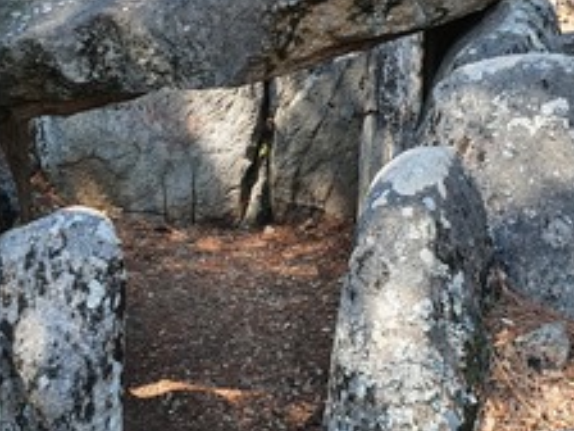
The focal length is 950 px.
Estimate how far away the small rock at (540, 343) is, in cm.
300.8
